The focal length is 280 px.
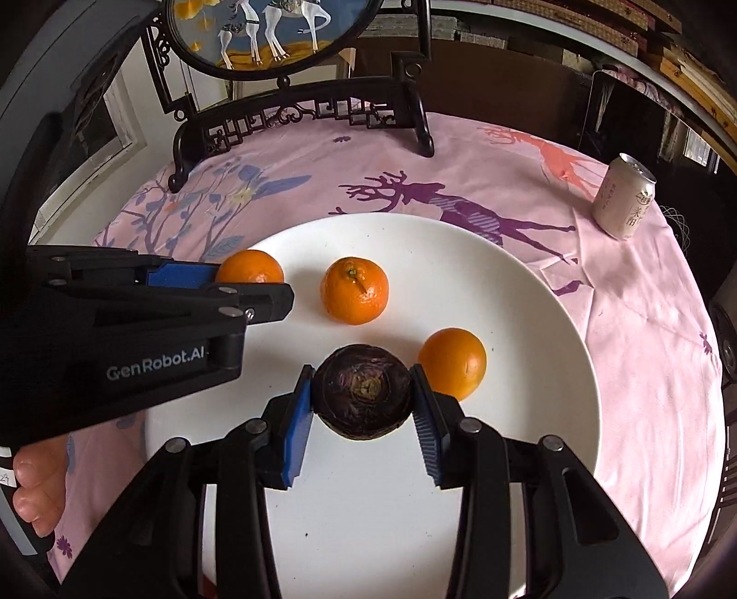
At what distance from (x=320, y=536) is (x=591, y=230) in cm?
35.5

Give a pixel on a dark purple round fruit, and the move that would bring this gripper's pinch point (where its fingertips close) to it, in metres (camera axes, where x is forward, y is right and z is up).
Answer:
(363, 392), offset (-0.026, -0.002, 0.002)

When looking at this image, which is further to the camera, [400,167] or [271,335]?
[400,167]

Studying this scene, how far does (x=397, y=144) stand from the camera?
337mm

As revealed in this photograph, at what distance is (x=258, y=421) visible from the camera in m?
0.077

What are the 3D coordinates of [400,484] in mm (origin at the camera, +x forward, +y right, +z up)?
(122, 19, -94)

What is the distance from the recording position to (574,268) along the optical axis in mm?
195

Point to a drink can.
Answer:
(624, 203)

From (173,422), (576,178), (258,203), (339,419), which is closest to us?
(339,419)

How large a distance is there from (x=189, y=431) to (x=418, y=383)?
13.5 cm

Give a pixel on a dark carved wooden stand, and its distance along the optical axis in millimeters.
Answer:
(300, 115), 340 millimeters

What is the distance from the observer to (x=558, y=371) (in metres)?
0.131

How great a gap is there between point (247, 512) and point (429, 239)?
0.181 meters

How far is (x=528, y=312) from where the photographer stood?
15.5cm

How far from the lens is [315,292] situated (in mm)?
190

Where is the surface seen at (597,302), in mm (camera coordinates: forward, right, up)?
(170, 185, -1)

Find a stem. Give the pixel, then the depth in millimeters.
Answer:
[352,273], 154 millimeters

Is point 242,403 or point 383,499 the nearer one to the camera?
point 383,499

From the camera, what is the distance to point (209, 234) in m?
0.256

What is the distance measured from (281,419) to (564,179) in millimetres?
416

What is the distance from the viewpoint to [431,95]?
79.0 centimetres
